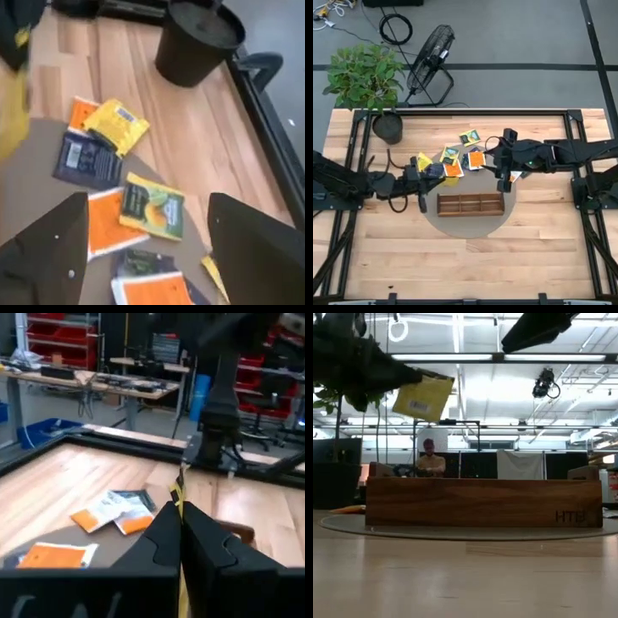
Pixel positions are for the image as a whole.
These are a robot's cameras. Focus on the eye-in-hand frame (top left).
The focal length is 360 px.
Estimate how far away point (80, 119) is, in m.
0.450
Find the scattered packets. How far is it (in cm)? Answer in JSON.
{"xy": [133, 216], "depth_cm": 38.9}
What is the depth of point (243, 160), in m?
0.505
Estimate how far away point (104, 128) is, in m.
0.446
